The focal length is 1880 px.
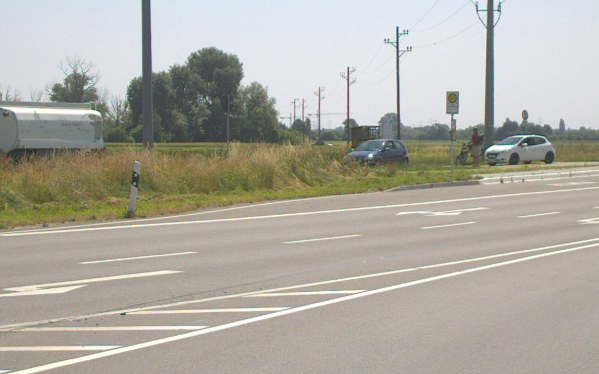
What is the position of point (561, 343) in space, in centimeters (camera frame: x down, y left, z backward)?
(128, -216, -1549)

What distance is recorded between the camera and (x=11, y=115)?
64.9 meters

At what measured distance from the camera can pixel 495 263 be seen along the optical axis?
2501 centimetres

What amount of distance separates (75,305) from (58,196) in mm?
21624

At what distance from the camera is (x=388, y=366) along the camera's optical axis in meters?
13.5

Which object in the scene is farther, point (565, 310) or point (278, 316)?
point (565, 310)

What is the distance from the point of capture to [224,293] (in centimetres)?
1923

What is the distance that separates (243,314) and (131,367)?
431 centimetres

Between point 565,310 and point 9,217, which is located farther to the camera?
point 9,217

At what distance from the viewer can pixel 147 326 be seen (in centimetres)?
1571

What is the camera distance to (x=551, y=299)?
64.3 ft

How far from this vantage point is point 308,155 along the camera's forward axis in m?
53.8

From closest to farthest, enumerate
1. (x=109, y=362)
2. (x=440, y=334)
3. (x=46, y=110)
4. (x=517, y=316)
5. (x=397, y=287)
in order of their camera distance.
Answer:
(x=109, y=362)
(x=440, y=334)
(x=517, y=316)
(x=397, y=287)
(x=46, y=110)

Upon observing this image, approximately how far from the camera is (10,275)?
66.7ft

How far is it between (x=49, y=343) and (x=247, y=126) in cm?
4663

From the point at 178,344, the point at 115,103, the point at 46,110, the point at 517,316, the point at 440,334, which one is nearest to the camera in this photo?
the point at 178,344

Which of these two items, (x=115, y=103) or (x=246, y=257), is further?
(x=115, y=103)

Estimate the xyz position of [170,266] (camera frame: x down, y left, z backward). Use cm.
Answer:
(95, 156, -2263)

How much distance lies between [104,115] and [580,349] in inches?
2132

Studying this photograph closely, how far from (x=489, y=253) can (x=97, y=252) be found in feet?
19.5

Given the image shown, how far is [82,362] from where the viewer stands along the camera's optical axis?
42.5 ft

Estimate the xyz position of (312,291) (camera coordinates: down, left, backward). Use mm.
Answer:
(1097, -142, -19858)

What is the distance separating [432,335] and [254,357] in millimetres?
2445
